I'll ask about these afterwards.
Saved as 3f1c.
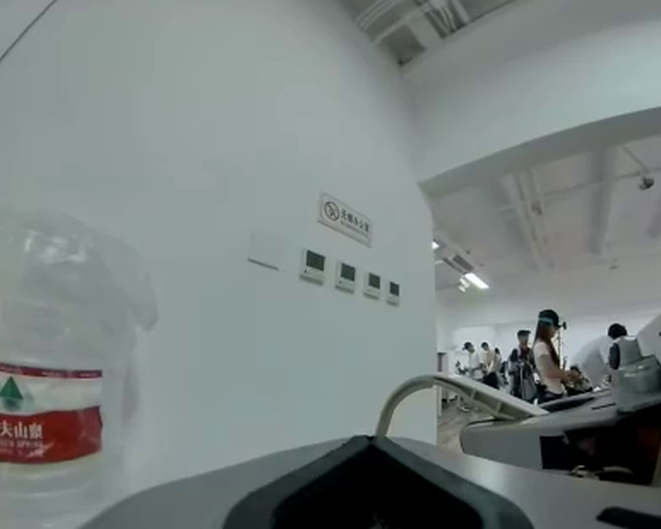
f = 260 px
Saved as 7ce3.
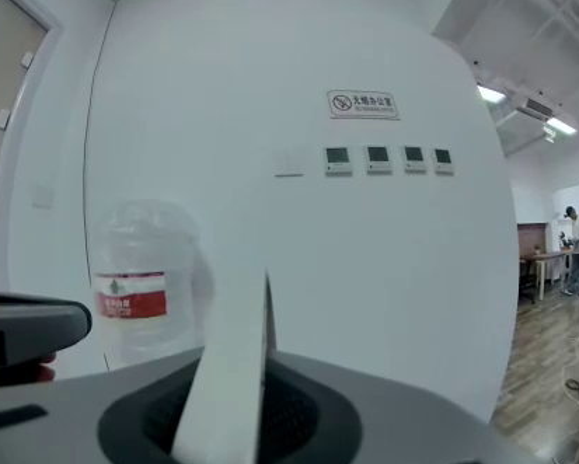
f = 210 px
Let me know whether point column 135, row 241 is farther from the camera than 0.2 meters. Yes.
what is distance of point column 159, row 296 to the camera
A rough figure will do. Point column 159, row 296 is at a depth of 0.38 meters.
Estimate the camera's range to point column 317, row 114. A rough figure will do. The range from the camera to point column 317, row 114 is 0.68 meters.
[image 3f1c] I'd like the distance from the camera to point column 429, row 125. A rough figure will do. Relative to the camera, point column 429, row 125 sits at a depth of 1.48 meters.
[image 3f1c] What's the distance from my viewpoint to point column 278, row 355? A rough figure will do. Point column 278, row 355 appears at a camera distance of 0.63 meters.
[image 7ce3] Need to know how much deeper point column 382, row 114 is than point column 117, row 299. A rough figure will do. Relative to point column 117, row 299, point column 382, row 114 is further back by 0.36 meters.
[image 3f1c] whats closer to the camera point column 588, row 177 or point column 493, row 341 Of point column 493, row 341 and point column 588, row 177, the one nearer the lens is point column 588, row 177.
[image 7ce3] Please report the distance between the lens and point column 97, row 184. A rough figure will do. The distance from the camera to point column 97, row 184 is 0.59 meters.
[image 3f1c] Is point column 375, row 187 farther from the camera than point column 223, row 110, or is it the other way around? Of the two, point column 375, row 187 and point column 223, row 110, the farther is point column 375, row 187.
